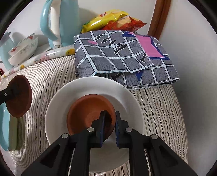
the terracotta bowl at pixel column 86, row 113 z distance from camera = 0.118 metres
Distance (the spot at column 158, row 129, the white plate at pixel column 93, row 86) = 0.151 metres
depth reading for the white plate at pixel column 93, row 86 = 0.118 metres
